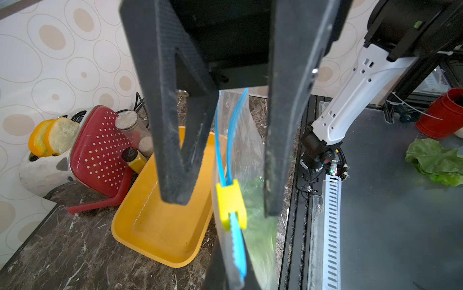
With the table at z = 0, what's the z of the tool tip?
38.4 cm
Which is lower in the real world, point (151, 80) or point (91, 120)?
point (91, 120)
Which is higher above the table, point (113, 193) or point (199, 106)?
point (199, 106)
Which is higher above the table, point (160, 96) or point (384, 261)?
point (160, 96)
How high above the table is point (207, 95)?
42.3 cm
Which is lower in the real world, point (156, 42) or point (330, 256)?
point (330, 256)
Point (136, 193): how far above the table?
5.0 cm
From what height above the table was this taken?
49.1 cm
